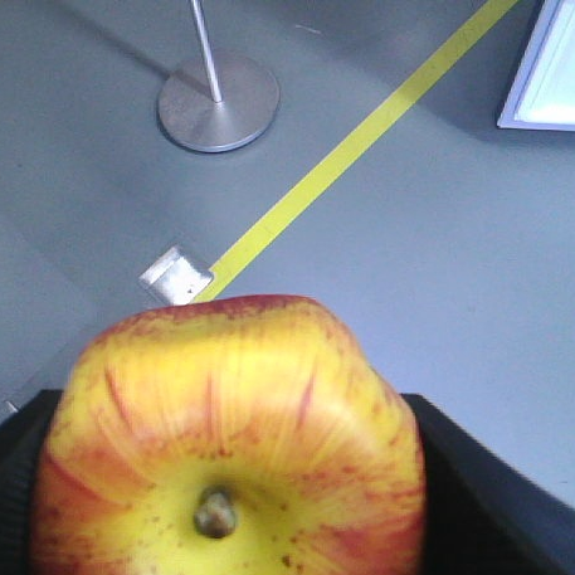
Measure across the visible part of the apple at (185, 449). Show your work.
True size ≈ 6.1 cm
Edges: (42, 449), (420, 449)
Size in pixels = 420 - 42 = 378 px
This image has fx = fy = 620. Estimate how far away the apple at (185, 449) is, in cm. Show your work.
Depth = focal length · true size / size in pixels = 620 · 6.1 / 378 = 10.0 cm
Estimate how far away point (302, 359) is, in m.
0.10
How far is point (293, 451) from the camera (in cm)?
9.6
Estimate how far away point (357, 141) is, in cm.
135.8
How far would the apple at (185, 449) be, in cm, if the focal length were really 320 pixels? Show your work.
Depth = focal length · true size / size in pixels = 320 · 6.1 / 378 = 5.2 cm
